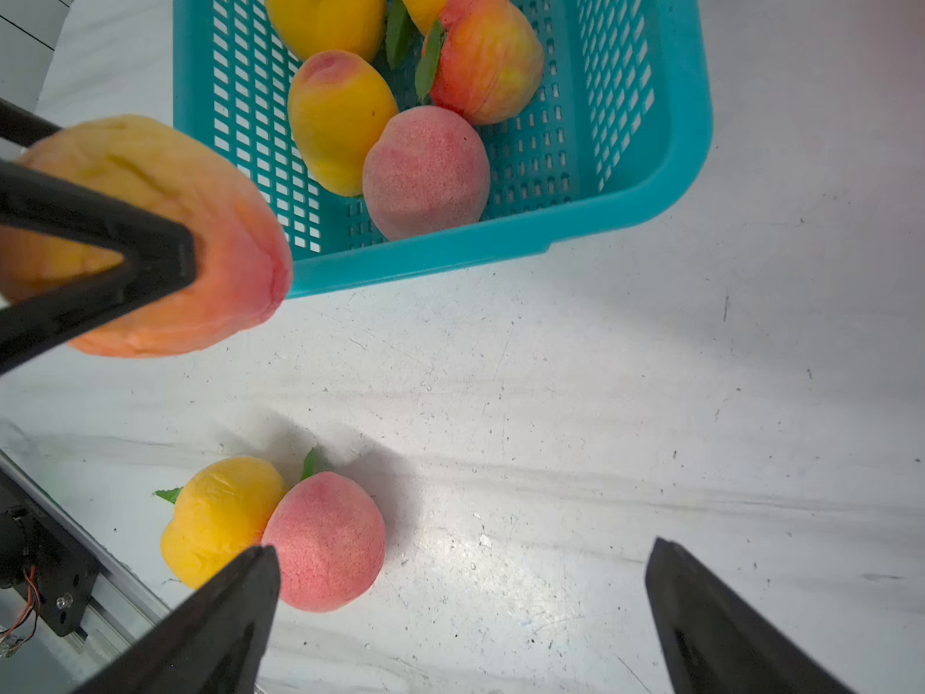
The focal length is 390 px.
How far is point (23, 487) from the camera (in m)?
0.391
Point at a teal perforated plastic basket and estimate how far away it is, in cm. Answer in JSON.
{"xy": [595, 160], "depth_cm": 24.8}
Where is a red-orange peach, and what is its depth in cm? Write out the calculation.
Location: (491, 61)
Opposite edges: (440, 56), (543, 68)
Span in the image = √((543 − 440)² + (68 − 56)²) = 104 px
True span ≈ 6.1 cm
Depth = focal length × true span / span in the image = 390 × 6.1 / 104 = 22.9 cm
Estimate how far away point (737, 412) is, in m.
0.224
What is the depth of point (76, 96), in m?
0.423
